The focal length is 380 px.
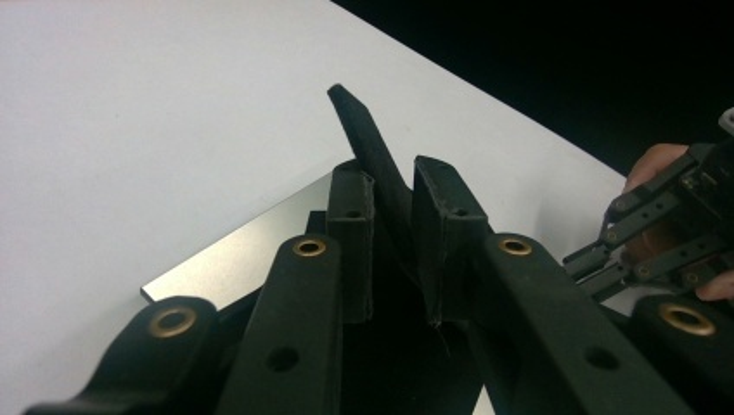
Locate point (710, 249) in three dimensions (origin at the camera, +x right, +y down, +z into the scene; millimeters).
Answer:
(189, 23, 206)

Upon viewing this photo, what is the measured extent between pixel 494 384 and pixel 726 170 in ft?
0.738

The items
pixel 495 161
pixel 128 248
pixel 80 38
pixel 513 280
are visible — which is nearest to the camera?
pixel 513 280

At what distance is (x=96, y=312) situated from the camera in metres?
0.140

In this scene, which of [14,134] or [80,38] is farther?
[80,38]

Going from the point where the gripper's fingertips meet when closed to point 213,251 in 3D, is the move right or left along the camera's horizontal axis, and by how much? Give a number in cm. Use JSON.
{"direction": "left", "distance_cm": 7.7}

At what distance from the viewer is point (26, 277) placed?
0.140 m

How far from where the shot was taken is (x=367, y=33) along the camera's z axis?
0.488 m

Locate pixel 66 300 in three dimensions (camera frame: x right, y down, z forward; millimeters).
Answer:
(-113, 35, 140)

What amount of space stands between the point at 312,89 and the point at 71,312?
0.795 feet

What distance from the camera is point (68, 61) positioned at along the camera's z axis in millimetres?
236

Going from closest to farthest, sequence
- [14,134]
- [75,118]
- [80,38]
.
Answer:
[14,134]
[75,118]
[80,38]

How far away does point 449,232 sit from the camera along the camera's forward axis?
84 mm

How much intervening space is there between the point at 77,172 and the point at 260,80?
0.159m

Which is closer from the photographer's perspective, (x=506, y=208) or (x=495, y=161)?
(x=506, y=208)

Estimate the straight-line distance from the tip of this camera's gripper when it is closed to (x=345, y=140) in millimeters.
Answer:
183

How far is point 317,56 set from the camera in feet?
1.240

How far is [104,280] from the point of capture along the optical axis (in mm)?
149

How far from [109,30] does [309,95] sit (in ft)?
0.500

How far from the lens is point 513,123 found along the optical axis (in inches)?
17.63

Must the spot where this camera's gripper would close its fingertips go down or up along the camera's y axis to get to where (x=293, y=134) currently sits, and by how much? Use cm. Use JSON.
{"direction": "up", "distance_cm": 4.8}

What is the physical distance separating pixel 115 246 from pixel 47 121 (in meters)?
0.092

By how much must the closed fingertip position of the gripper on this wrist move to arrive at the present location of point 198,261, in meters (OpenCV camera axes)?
(-0.081, 0.029, 0.062)

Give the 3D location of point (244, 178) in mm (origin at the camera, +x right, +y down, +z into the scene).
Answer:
(-71, -17, 218)

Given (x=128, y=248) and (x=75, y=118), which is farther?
(x=75, y=118)

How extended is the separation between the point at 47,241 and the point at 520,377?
0.595 feet

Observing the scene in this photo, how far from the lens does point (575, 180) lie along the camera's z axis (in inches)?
15.44
